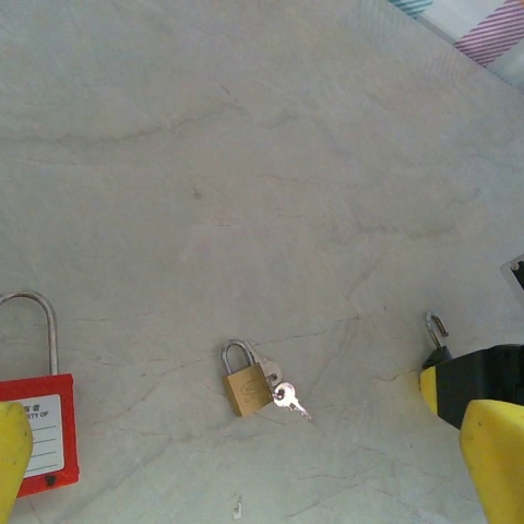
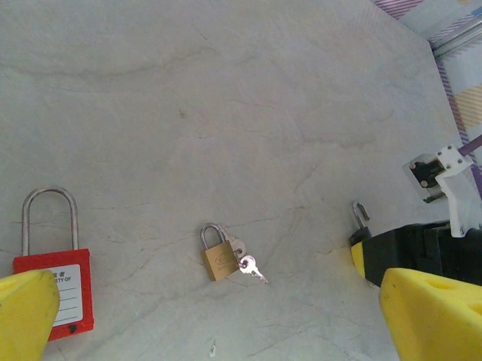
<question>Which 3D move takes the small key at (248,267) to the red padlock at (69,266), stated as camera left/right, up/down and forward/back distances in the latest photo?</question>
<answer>Left 11.0 cm, up 2.7 cm and back 8.6 cm</answer>
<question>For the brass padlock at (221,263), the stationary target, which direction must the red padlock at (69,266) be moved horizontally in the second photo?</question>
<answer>Right</answer>
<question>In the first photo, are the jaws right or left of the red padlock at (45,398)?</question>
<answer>Right</answer>
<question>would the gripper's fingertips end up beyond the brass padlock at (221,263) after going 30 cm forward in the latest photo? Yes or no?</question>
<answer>Yes</answer>
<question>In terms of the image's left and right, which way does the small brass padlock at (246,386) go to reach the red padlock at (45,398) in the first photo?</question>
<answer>Left</answer>
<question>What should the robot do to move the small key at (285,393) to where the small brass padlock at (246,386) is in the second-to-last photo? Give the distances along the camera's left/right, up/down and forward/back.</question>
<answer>Left 2.5 cm, up 1.0 cm and back 2.1 cm</answer>
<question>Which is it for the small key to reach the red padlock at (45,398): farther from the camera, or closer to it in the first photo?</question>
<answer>Closer</answer>
